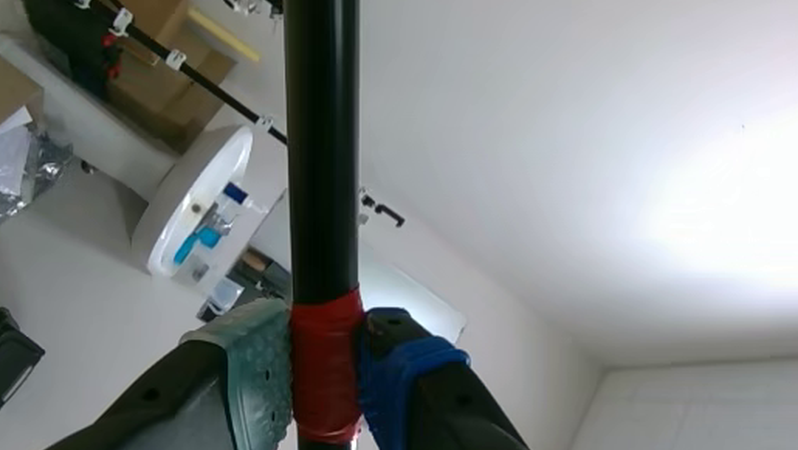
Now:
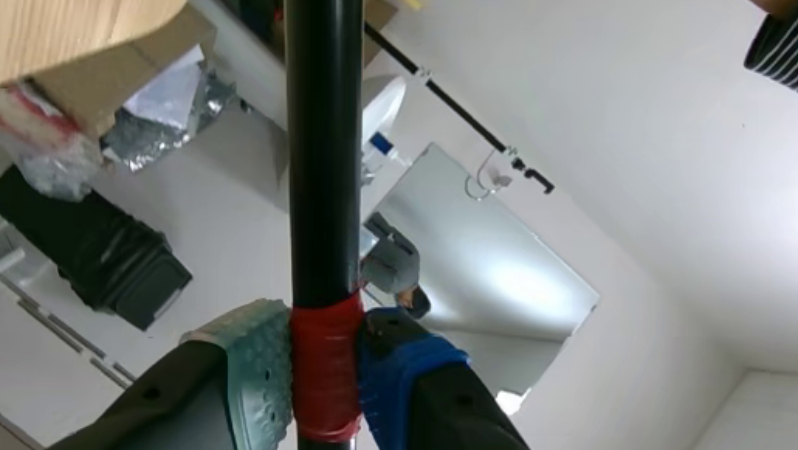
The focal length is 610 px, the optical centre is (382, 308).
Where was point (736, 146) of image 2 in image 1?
[561, 168]
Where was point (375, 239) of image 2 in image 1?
[240, 289]
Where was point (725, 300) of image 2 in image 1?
[576, 308]
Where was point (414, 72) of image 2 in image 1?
[255, 121]
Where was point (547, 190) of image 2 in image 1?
[399, 223]
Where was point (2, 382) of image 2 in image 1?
out of view
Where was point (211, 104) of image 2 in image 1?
[47, 167]
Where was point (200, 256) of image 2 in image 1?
[50, 329]
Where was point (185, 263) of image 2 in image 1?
[34, 338]
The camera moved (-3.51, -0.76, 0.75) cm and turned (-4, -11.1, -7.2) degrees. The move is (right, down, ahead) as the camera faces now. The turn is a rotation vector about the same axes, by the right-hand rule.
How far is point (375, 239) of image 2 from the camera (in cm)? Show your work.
Same point in image 1: (240, 289)
Lens distortion: small
Without the rotation = (240, 289) rotated by (4, 11.1, 7.2) degrees = (366, 237)
Shift in x = 366 − 375 = -9 px, too small to triangulate
Depth ≈ 230.1 cm
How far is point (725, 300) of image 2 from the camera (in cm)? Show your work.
Same point in image 1: (576, 308)
Lens distortion: small
Without the rotation = (576, 308) rotated by (4, 11.1, 7.2) degrees = (718, 298)
Shift in x = 718 − 725 = -7 px, too small to triangulate
Depth ≈ 222.3 cm
